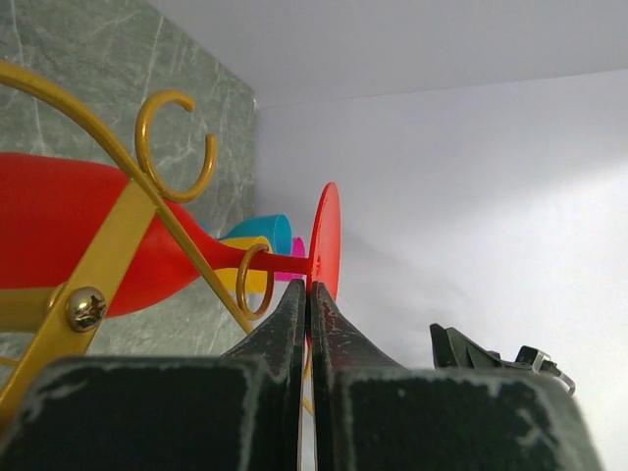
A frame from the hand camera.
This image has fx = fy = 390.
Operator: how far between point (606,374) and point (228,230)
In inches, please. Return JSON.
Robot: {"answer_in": 32}
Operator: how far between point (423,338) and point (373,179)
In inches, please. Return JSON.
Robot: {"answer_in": 14}
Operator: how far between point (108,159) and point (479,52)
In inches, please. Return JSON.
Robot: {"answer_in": 25}
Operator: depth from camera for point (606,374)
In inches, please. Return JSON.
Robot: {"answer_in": 29}
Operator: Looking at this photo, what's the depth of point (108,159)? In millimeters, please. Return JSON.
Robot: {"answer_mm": 495}
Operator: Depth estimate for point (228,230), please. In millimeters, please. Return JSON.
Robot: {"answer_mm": 793}
